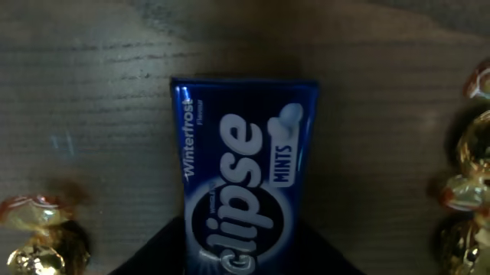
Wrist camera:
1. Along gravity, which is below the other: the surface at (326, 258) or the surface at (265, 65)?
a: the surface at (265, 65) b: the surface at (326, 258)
a
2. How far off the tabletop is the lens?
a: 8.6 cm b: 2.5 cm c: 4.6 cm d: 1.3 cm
a
